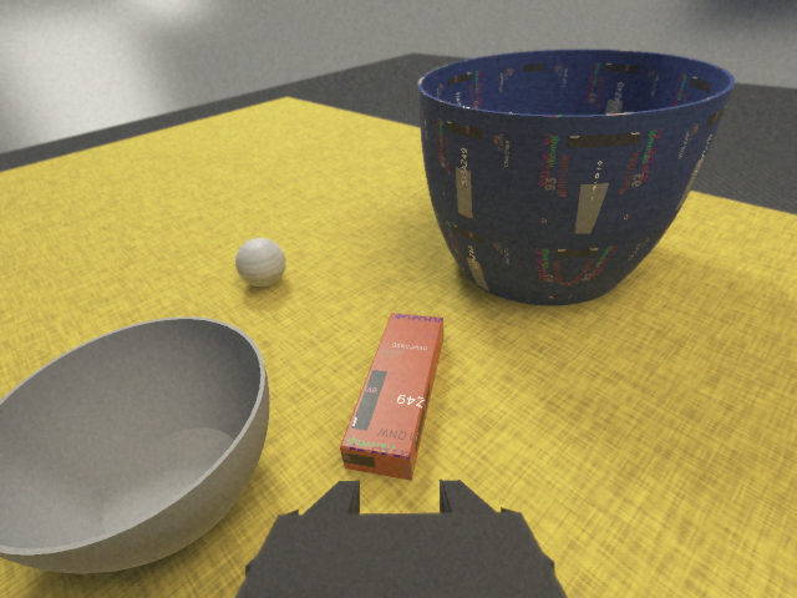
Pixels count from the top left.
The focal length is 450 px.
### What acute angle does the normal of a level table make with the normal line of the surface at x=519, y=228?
Around 81 deg

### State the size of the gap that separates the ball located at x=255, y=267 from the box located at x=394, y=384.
Around 10 centimeters

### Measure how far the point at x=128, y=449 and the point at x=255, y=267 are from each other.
Around 14 centimeters

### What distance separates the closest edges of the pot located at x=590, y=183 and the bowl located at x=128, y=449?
Around 14 centimeters

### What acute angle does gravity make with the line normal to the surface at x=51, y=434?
Around 69 deg

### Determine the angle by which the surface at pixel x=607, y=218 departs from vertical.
Around 6 deg

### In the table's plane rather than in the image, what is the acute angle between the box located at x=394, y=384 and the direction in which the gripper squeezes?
Around 76 deg

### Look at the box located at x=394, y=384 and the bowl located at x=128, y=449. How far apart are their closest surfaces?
Around 3 centimeters

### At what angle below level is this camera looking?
Around 37 deg

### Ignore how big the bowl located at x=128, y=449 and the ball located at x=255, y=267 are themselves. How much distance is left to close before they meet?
Around 10 centimeters

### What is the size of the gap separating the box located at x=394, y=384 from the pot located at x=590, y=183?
Around 5 centimeters

